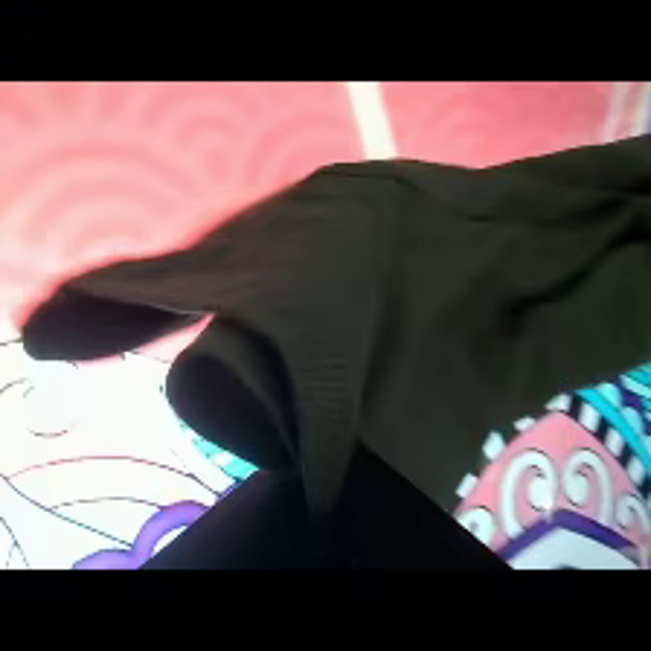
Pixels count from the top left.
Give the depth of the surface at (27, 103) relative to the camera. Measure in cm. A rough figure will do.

approximately 27 cm

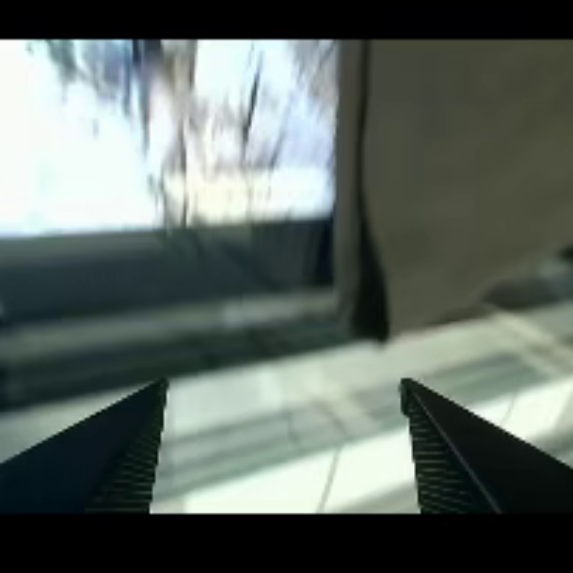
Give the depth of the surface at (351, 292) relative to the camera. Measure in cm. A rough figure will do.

approximately 28 cm

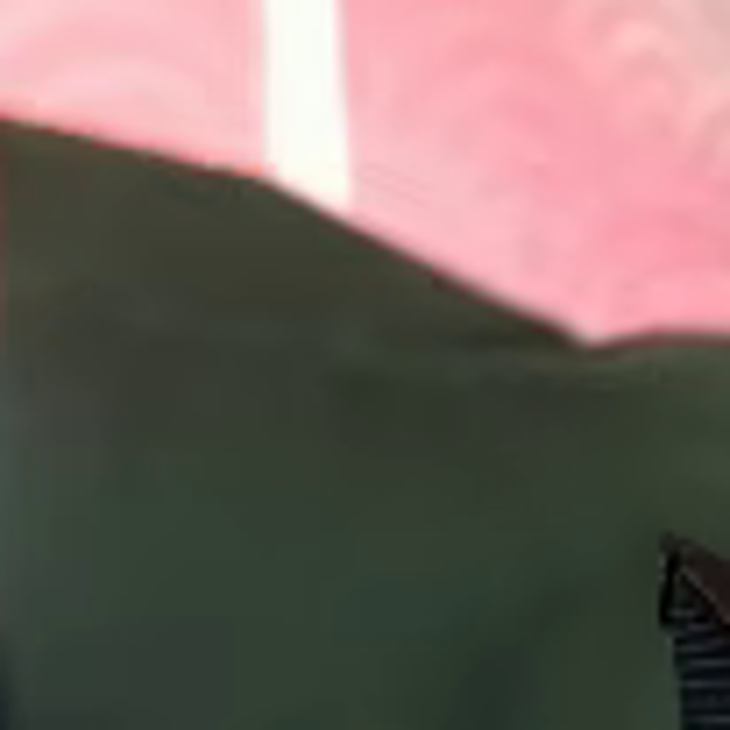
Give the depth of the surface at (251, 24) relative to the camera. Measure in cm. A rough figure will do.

approximately 34 cm

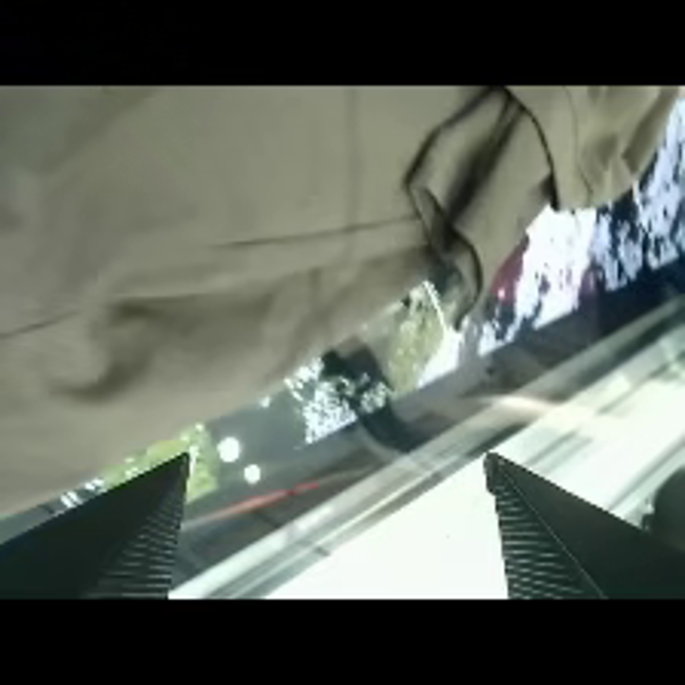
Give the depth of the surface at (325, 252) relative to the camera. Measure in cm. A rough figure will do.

approximately 34 cm

